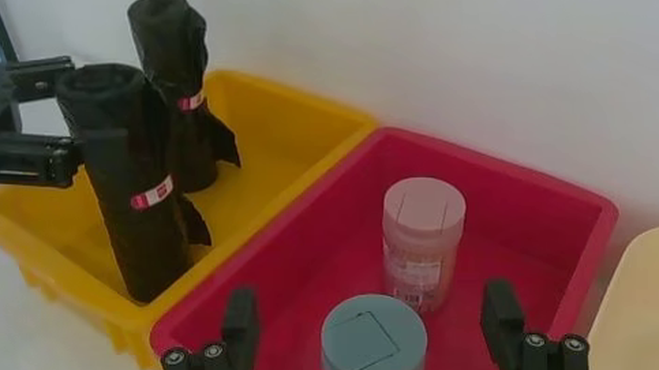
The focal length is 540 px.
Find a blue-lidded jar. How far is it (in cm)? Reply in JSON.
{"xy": [374, 351], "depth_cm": 24.3}
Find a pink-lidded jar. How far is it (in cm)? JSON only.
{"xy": [425, 228], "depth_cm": 31.0}
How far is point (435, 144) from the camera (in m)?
0.404
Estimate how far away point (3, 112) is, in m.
0.236
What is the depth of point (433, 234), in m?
0.311
